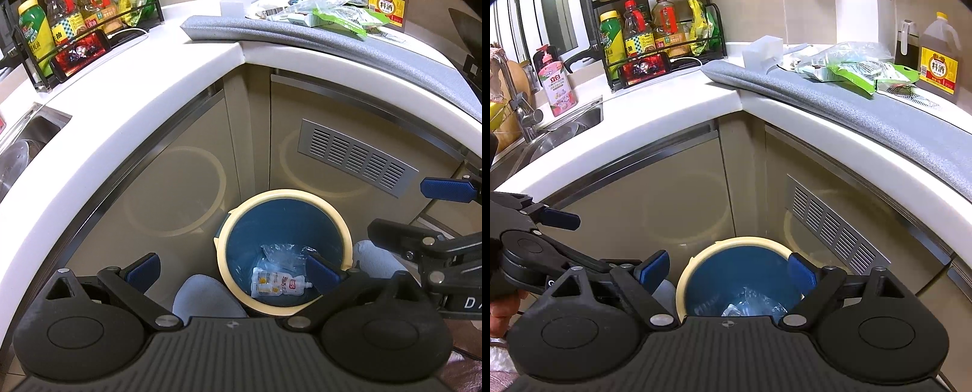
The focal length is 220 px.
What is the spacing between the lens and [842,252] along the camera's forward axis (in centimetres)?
33.2

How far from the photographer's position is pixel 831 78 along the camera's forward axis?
340mm

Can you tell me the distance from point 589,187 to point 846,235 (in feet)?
1.365

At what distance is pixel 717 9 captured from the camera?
0.545 metres

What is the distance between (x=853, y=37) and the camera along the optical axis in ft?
1.511

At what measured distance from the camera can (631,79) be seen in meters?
0.566

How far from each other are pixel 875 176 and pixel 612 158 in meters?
0.351

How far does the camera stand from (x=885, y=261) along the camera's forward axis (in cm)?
24.4

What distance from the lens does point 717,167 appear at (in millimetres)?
441

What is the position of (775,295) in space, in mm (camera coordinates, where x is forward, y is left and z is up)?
(610, -131, -268)

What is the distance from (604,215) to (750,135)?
0.320m

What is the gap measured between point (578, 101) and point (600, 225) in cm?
60.0

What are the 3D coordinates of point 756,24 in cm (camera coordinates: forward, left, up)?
(50.1, -7.7, 51.7)

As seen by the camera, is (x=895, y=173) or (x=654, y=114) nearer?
(x=895, y=173)

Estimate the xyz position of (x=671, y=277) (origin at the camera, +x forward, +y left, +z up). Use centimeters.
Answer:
(56.5, 15.3, -19.9)

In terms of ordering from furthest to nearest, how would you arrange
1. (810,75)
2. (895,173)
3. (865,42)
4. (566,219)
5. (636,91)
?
1. (636,91)
2. (810,75)
3. (865,42)
4. (566,219)
5. (895,173)

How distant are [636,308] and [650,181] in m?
0.345

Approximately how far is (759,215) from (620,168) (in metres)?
0.371

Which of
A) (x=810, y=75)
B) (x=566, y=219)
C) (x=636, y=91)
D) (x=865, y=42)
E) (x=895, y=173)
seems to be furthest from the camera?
(x=636, y=91)

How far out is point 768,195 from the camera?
0.490 meters

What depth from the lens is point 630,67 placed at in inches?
21.70

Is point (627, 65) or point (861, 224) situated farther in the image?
point (627, 65)
